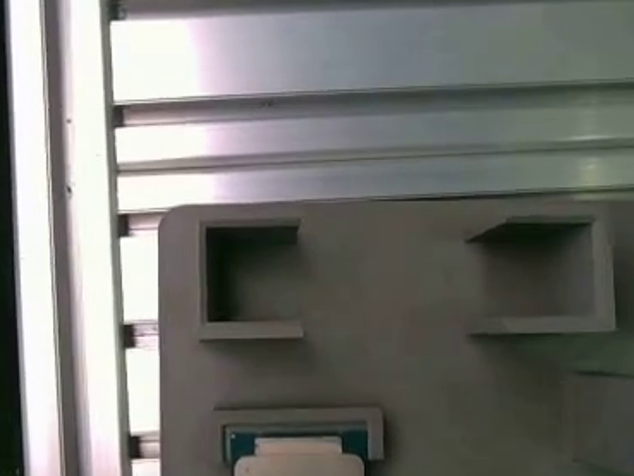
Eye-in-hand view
Taking 400 mm as the threshold, is point (x=222, y=408) beyond it from the camera? Write 1 for yes and 0 for no.
=> 0
Which has the larger distance to the camera, point (x=4, y=452) or point (x=31, y=243)? Tell me briefly.
=> Point (x=4, y=452) is more distant.
Where along the depth axis is point (x=490, y=225), counting from the camera? Tell me briefly.
=> About 221 mm from the camera.
How far from the camera would you say point (x=536, y=287) is? Tell me briefly.
=> The camera is 246 mm from point (x=536, y=287).
Camera distance of point (x=583, y=148)? Tell me briefly.
=> Roughly 263 mm from the viewpoint.
Could you estimate how far point (x=67, y=289) is from the camera? Tell me briefly.
=> Roughly 240 mm.
I want to know how far point (x=4, y=452) is from point (x=222, y=408). Tell me briefly.
=> Roughly 922 mm.
